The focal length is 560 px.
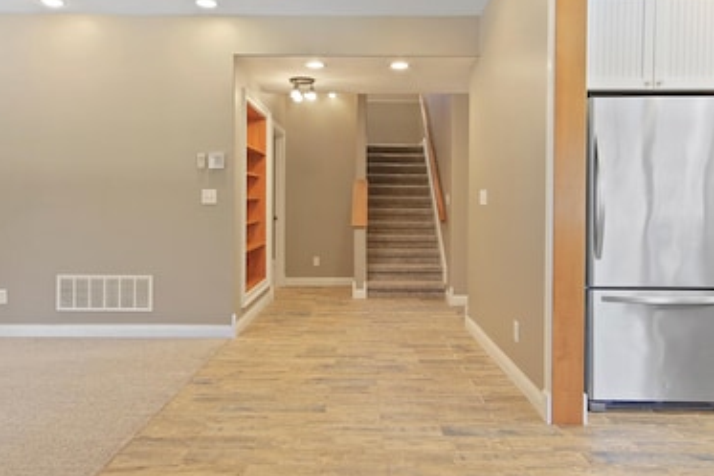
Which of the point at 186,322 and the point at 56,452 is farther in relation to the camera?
the point at 186,322

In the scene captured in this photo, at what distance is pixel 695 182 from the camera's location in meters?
2.98

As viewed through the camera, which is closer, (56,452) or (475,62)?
(56,452)

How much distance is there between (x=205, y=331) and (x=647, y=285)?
3294 mm

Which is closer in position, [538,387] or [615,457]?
[615,457]

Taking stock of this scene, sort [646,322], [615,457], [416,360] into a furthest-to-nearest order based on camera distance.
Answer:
[416,360] → [646,322] → [615,457]

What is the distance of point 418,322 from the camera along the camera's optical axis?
529cm

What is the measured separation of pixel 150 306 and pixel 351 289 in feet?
10.1

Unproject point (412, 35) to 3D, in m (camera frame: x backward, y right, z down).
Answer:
(-4.37, 0.45, -1.63)

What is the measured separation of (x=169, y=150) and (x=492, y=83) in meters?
2.64

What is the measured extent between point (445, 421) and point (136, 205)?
10.1 ft

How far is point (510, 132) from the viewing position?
3525 mm

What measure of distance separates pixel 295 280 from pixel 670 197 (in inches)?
212

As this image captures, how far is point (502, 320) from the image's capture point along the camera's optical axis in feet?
12.6

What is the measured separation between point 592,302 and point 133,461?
2.40 m

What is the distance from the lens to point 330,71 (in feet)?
16.3

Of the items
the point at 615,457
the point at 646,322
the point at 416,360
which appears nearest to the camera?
the point at 615,457

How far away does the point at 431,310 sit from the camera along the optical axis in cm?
581

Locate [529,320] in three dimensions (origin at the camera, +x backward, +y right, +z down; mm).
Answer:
(-3257, 996, 468)

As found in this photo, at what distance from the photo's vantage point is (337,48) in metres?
4.41

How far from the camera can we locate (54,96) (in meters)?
4.54

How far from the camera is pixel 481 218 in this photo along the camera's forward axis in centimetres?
438

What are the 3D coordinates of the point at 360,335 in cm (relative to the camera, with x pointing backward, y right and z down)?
(-483, 3, 82)
